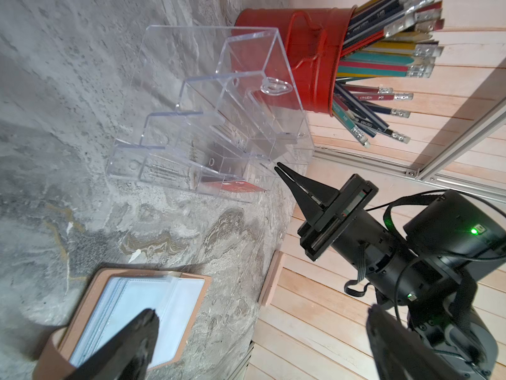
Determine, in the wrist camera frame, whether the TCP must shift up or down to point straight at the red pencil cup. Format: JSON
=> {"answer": "up"}
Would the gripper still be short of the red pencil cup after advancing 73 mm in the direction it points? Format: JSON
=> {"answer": true}
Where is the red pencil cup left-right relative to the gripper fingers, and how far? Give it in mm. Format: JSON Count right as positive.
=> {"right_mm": 49}
